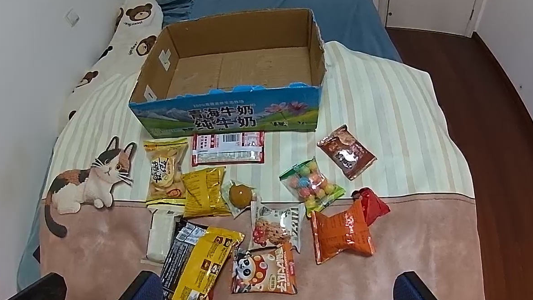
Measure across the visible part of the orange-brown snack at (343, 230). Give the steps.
Actual span ≈ 8.6 cm
Endpoints: (313, 236), (368, 227)
Span in the image = √((368 − 313)² + (236 − 227)²) = 56 px
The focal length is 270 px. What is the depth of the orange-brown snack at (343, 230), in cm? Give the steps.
Depth = focal length × actual span ÷ span in the image = 270 × 8.6 ÷ 56 = 41.5 cm
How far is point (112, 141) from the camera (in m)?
0.502
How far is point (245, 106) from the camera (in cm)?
42.6
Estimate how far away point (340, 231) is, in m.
0.406
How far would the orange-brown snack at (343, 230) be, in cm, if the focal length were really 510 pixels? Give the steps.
Depth = focal length × actual span ÷ span in the image = 510 × 8.6 ÷ 56 = 78.3 cm
